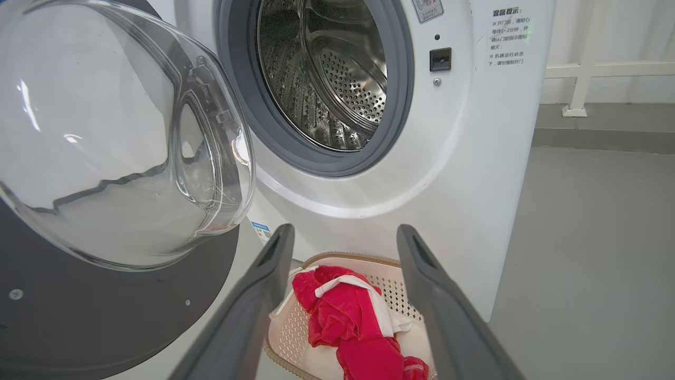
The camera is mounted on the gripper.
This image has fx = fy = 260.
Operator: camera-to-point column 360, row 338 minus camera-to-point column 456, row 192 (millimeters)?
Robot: ~64 millimetres.
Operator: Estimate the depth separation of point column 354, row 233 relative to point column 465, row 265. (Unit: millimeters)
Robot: ~96 millimetres.
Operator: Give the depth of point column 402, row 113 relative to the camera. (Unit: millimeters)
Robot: ~333 millimetres.
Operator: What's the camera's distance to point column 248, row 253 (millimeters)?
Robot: ~785 millimetres.
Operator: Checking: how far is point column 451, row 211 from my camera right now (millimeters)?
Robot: ~360 millimetres.
